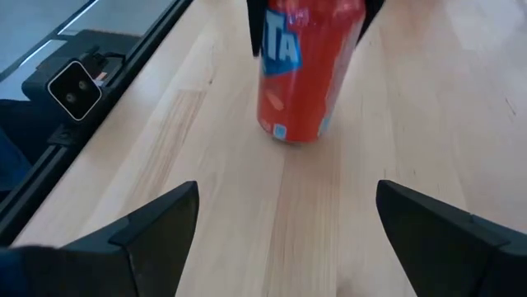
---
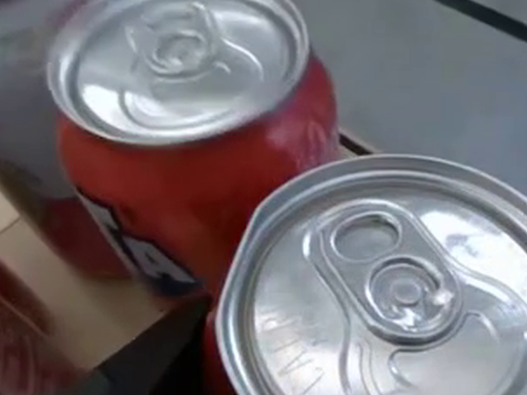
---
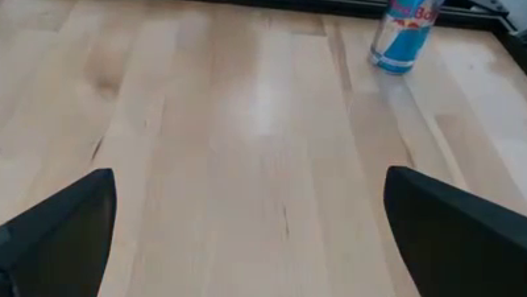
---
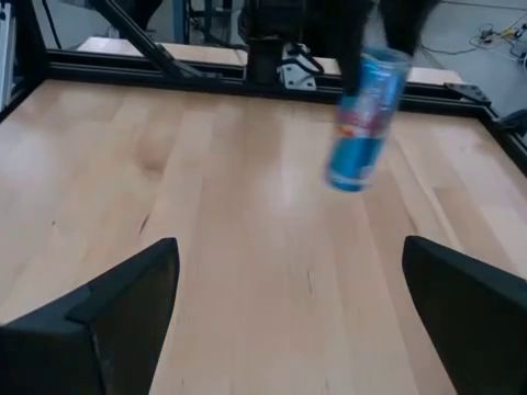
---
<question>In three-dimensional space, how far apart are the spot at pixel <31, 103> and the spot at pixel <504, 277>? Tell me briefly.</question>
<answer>About 591mm, straight-line.</answer>
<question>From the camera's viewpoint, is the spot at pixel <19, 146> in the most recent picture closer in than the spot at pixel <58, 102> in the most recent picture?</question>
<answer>Yep</answer>
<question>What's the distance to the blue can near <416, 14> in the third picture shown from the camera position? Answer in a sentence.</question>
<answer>The camera is 461mm from the blue can near <416, 14> in the third picture shown.</answer>
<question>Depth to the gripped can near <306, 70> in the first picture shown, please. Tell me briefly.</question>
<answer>Maybe 175mm.</answer>
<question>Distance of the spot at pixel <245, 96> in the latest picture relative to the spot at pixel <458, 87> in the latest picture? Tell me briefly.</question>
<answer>About 372mm, straight-line.</answer>
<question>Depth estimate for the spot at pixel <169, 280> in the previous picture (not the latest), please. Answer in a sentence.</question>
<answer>The camera is 298mm from the spot at pixel <169, 280> in the previous picture (not the latest).</answer>
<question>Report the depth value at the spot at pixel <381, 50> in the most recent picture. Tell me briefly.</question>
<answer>About 304mm.</answer>
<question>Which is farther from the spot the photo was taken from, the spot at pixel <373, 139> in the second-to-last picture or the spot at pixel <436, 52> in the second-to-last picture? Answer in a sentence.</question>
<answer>I think the spot at pixel <436, 52> in the second-to-last picture.</answer>
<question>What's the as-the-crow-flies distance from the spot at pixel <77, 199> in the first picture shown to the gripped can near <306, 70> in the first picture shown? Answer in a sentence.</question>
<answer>My estimate is 208mm.</answer>
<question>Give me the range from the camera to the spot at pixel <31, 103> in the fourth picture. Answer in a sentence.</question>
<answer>I'd say 499mm.</answer>
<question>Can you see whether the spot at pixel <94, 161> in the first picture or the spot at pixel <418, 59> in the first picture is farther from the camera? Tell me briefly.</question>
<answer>The spot at pixel <418, 59> in the first picture.</answer>
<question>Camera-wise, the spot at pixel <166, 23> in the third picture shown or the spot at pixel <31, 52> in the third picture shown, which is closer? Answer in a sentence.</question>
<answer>The closer one is the spot at pixel <31, 52> in the third picture shown.</answer>
